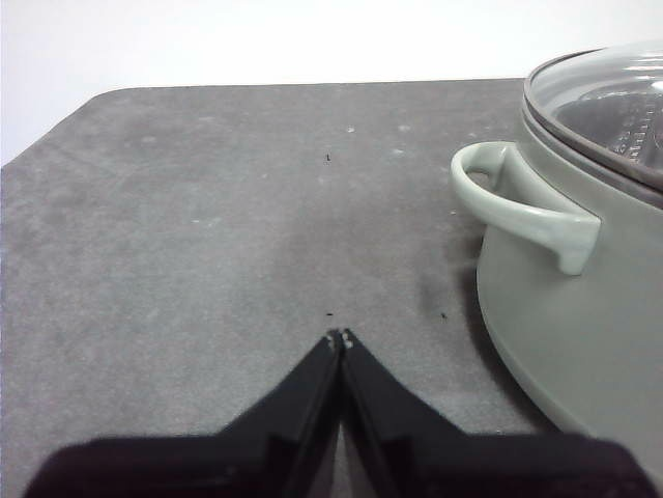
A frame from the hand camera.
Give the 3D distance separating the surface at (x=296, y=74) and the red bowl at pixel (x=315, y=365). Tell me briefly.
I don't see the red bowl anywhere in the frame.
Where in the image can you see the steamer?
(x=580, y=342)
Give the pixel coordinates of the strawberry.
I can't tell, because I don't see any strawberry.
